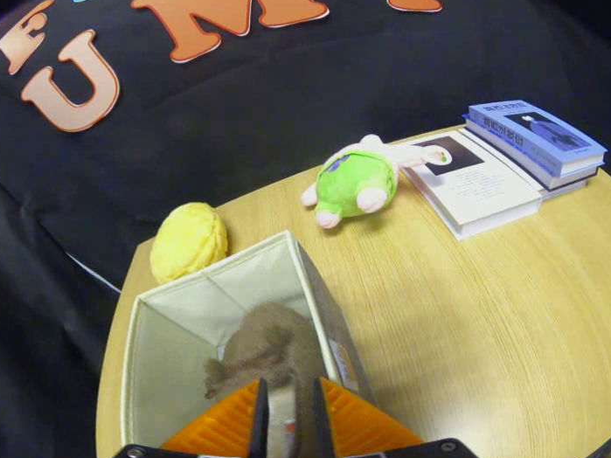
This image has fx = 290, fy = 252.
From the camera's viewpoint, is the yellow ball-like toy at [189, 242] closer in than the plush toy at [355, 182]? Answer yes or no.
no
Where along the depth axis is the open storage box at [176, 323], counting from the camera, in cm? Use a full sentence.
The distance from the camera to the open storage box at [176, 323] is 28.7 cm.
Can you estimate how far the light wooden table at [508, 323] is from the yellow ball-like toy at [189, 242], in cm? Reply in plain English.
Straight-line distance, the yellow ball-like toy at [189, 242] to the light wooden table at [508, 323]: 47.9 cm.
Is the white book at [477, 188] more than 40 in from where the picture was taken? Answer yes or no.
no
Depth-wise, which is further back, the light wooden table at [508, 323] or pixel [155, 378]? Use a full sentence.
Comparing the light wooden table at [508, 323] with pixel [155, 378], the object at greater depth is the light wooden table at [508, 323].
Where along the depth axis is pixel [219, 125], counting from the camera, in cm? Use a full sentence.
The camera is separated from pixel [219, 125] by 61.8 cm.
